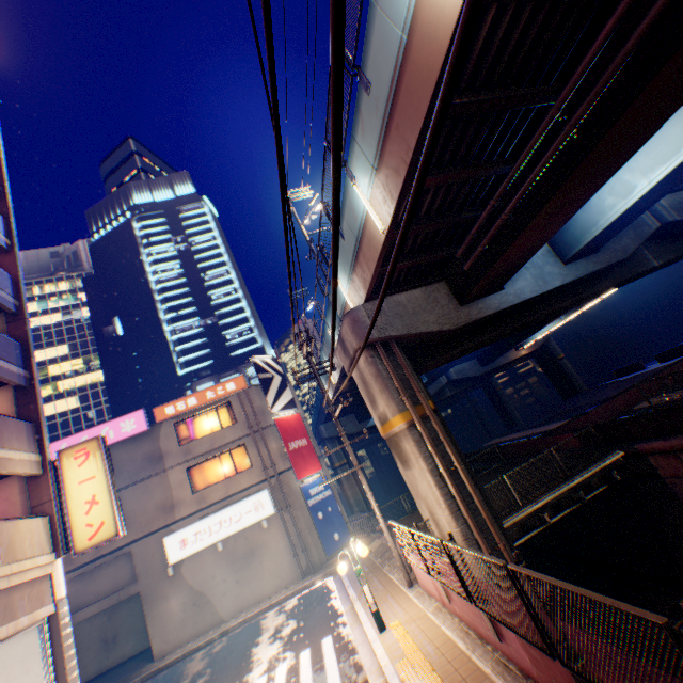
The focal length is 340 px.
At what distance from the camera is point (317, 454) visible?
79.9ft

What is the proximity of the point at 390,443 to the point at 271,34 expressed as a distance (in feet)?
44.6

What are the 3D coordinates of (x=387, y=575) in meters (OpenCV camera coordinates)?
(1.81, 9.15, 13.34)

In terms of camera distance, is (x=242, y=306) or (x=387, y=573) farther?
(x=242, y=306)

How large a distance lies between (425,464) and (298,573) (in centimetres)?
1320

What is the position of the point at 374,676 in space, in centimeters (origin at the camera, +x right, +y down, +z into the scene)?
(77, 793, 809)

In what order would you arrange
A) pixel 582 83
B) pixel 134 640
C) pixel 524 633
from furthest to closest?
pixel 134 640, pixel 582 83, pixel 524 633

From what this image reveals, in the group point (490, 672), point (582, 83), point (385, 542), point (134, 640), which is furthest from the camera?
point (134, 640)

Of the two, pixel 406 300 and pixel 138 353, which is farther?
pixel 138 353

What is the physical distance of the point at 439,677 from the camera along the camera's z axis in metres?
6.72

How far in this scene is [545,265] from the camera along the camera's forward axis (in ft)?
47.6

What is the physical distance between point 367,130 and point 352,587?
638 inches

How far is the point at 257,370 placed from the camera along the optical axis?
79.9 feet

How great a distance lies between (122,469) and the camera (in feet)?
67.5

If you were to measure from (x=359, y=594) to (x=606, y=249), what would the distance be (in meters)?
17.8

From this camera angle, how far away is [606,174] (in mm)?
8617

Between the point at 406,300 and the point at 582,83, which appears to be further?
the point at 406,300

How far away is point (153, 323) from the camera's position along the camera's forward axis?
5375 cm

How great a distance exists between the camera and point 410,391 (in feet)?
40.1

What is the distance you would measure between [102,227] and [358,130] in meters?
67.6

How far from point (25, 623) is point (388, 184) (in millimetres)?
14580

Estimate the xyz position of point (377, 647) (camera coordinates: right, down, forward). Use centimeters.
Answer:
(92, 789, 881)

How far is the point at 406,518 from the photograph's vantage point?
2053cm
